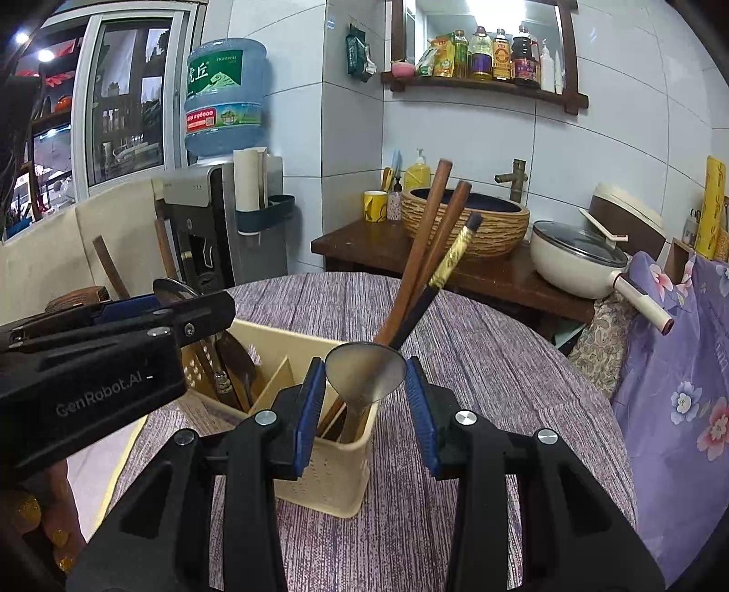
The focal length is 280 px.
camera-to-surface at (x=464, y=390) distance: 32 centimetres.
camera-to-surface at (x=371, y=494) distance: 21 centimetres.
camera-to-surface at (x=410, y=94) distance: 87 centimetres.
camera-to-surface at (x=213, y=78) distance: 51 centimetres.
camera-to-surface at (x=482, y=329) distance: 44 centimetres.
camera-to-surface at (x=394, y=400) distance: 31 centimetres.
